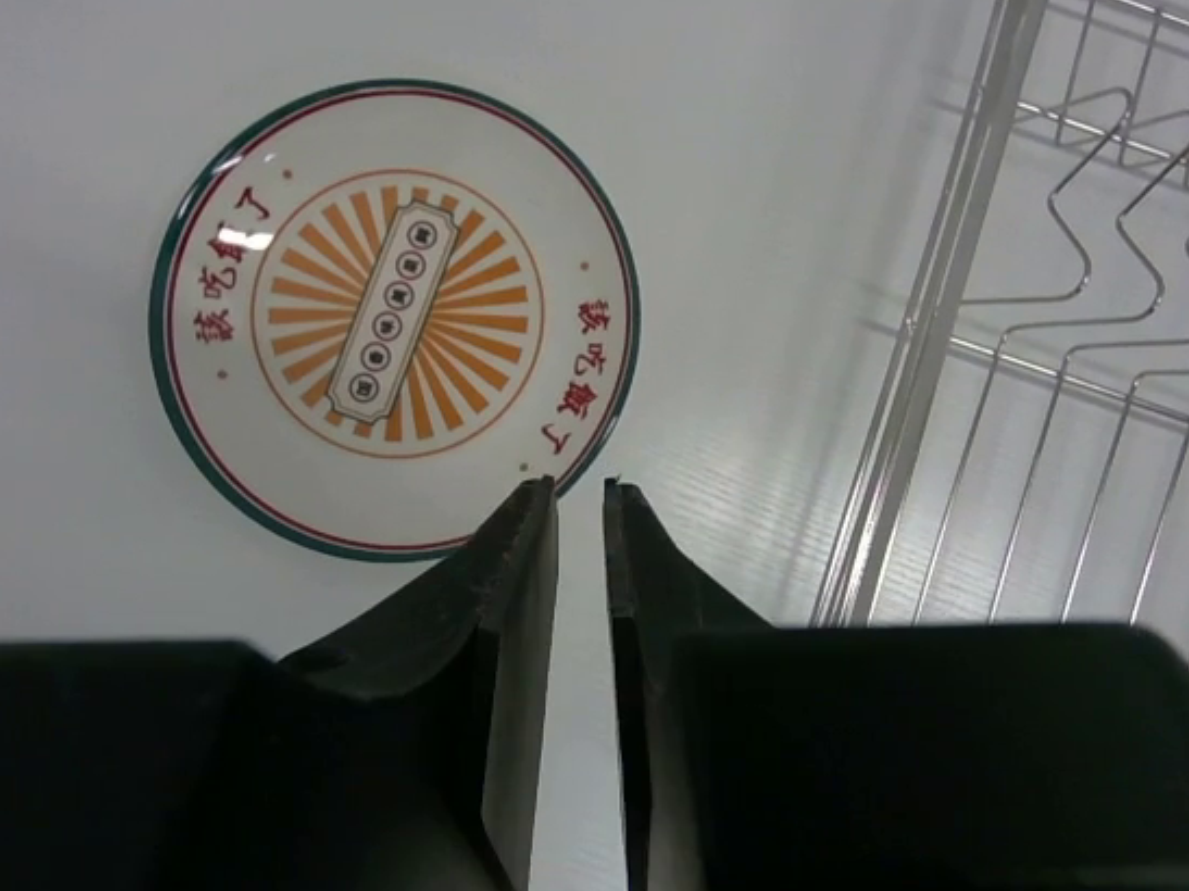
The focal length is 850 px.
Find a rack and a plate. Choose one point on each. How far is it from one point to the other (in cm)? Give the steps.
Rack: at (1081, 448), depth ≈ 37.2 cm
Plate: at (396, 318), depth ≈ 36.2 cm
Offset across the image ≈ 30.3 cm
Depth offset = 37.2 − 36.2 = 1.0 cm
Distance = √(offset across the image² + depth offset²) = √(30.3² + 1.0²) = 30.3 cm
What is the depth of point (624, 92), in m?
0.378
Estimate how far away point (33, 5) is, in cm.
37.0
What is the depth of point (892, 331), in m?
0.375
